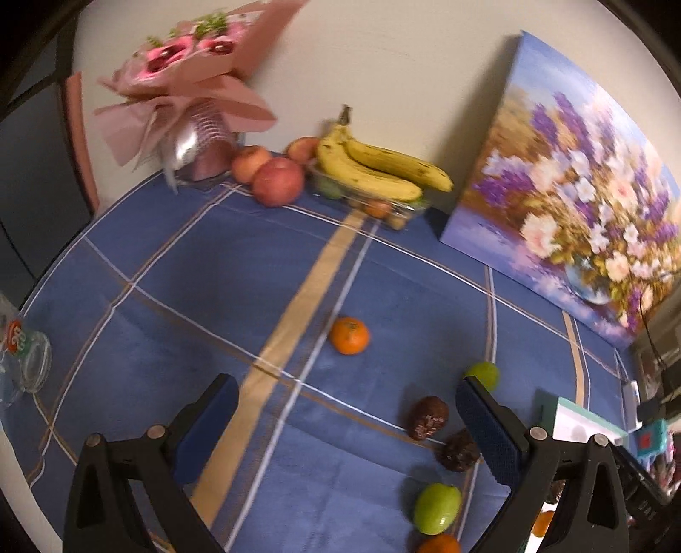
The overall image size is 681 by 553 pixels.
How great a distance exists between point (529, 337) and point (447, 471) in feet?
0.759

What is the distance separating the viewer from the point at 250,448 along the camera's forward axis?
182mm

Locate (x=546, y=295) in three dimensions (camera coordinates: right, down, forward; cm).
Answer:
(36.7, -0.8, 37.0)

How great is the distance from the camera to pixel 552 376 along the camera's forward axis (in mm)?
276

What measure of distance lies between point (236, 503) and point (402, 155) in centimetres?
45.8

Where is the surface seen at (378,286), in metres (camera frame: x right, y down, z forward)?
(0.040, -0.015, 0.306)

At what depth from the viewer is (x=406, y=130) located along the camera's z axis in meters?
0.356

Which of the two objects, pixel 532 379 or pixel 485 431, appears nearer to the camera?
pixel 485 431

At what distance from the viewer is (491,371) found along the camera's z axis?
0.768 feet

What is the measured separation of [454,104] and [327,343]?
402mm

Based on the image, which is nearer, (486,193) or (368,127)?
(486,193)

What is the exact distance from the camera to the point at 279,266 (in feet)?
0.969

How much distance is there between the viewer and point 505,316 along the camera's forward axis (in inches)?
12.67

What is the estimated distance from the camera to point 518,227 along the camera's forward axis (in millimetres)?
329

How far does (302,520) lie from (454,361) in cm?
22.4

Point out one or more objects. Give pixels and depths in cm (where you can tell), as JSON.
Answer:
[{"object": "glass jar", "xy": [21, 357]}, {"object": "orange", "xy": [349, 335], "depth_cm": 23.7}, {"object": "pink bouquet", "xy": [192, 98], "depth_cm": 18.3}]

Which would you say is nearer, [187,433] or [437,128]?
[187,433]

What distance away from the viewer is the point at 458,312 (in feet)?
1.013
